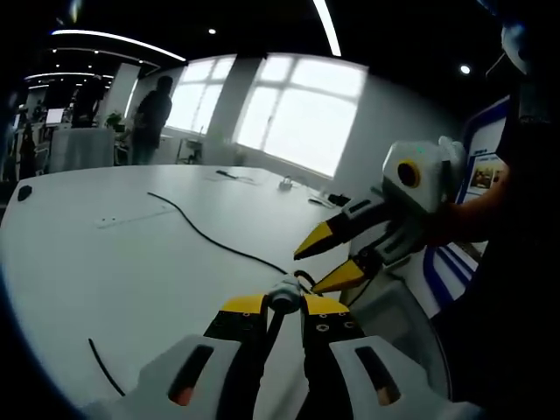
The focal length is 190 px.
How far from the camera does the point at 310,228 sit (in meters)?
0.856

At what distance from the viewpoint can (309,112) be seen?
2356 mm

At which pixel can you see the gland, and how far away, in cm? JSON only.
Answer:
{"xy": [284, 291], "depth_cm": 10.7}

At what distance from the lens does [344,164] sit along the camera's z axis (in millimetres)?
2256

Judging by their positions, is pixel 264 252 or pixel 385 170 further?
pixel 264 252

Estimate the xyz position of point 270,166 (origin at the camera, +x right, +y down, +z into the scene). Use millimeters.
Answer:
(-189, -686, 2737)

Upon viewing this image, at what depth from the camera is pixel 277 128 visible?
2.600 meters

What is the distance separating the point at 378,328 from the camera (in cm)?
25.6

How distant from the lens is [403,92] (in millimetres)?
1706

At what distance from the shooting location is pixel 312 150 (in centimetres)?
242.8

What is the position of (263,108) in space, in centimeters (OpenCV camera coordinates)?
(-31.5, -166.4, 264.9)

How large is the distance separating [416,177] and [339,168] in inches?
90.72

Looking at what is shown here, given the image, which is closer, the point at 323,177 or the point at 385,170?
the point at 385,170

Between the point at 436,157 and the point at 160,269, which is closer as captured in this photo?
the point at 436,157

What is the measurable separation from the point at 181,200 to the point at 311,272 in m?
0.550

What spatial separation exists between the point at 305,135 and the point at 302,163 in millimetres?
409

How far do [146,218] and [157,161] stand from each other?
3265mm

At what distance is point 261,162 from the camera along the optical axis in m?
2.791
